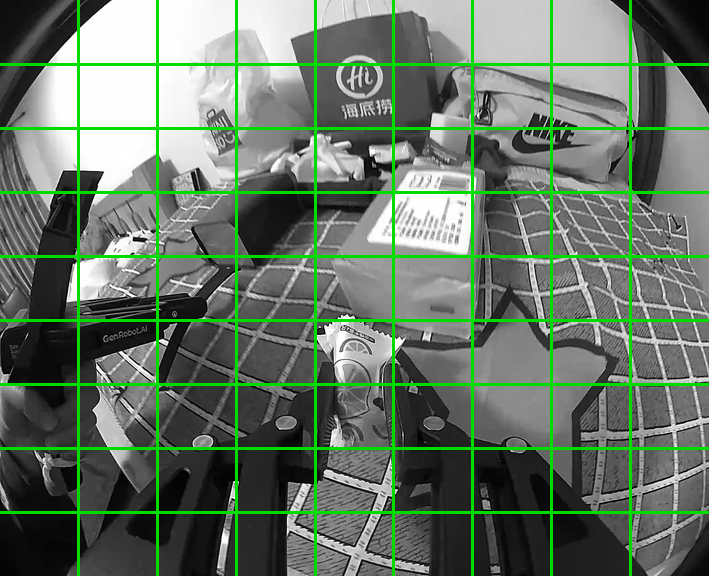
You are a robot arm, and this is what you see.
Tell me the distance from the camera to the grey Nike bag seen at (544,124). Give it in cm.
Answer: Around 28.2 cm.
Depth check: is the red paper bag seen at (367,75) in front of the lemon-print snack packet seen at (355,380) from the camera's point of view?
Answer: No
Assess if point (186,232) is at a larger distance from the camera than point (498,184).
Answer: Yes
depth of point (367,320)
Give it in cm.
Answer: Roughly 19.9 cm.
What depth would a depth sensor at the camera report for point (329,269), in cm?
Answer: Depth: 24.7 cm.
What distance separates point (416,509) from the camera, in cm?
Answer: I'd say 10.6 cm.
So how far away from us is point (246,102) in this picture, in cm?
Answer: Point (246,102) sits about 36.2 cm away.
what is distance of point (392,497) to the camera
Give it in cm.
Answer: Estimated at 11.5 cm.
